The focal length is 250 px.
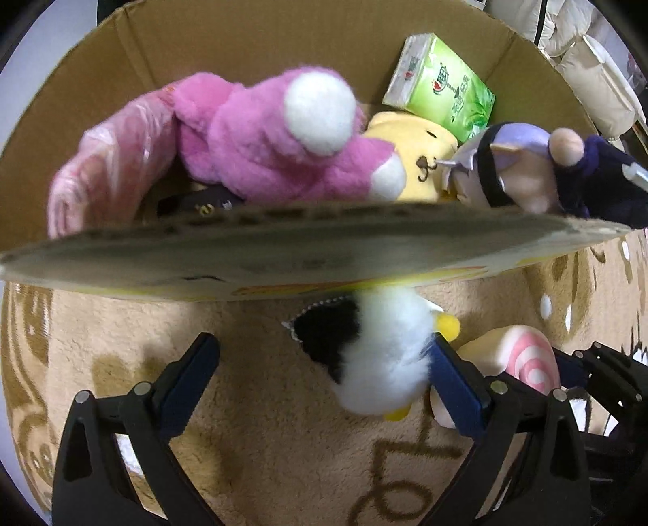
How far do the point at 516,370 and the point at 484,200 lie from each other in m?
0.08

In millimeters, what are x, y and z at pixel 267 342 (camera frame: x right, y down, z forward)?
(-27, 40, 121)

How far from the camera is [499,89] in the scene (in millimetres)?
108

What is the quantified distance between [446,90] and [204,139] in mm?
128

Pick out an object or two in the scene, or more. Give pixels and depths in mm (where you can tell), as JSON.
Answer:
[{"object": "purple-haired doll", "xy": [538, 173]}, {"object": "yellow plush", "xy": [421, 161], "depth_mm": 99}, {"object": "pink-and-white swirl plush", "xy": [514, 356], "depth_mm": 86}, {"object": "green tissue pack", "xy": [441, 84], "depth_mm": 99}, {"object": "pink plush", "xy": [275, 134], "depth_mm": 52}, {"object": "cardboard box", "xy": [283, 259]}]

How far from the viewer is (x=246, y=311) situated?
0.12 meters

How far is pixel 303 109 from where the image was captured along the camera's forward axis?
45 millimetres

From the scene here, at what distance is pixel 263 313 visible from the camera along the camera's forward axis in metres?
0.12

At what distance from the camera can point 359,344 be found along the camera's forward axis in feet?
0.28

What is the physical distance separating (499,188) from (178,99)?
0.13m

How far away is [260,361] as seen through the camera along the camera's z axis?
0.12 meters

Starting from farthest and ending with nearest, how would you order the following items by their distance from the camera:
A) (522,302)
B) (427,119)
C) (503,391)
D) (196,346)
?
1. (522,302)
2. (427,119)
3. (196,346)
4. (503,391)

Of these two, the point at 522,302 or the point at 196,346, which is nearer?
the point at 196,346

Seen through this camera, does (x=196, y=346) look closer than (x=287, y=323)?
Yes

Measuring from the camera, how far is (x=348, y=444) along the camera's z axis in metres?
0.11

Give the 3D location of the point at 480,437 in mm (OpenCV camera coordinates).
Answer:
(48, 52, 50)

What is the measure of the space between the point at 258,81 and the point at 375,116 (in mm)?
85

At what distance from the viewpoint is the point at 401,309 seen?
91 mm
